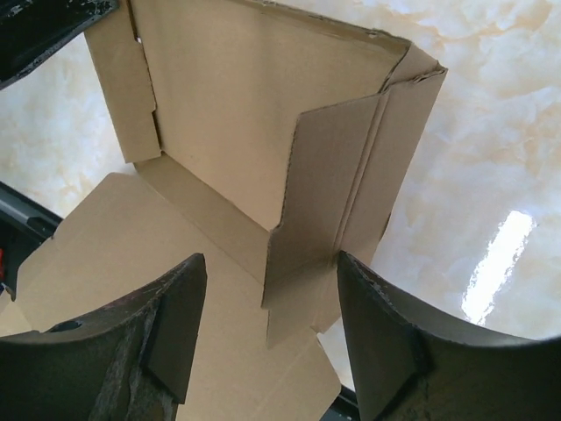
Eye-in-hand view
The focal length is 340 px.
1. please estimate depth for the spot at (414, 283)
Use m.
0.239 meters.
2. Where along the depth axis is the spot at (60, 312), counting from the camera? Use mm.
242 millimeters.
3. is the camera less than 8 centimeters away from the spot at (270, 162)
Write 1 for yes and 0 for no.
0
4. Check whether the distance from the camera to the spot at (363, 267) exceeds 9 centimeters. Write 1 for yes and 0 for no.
1
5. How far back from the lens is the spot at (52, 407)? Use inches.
2.0 inches.
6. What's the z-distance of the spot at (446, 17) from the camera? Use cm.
22.0 centimeters.
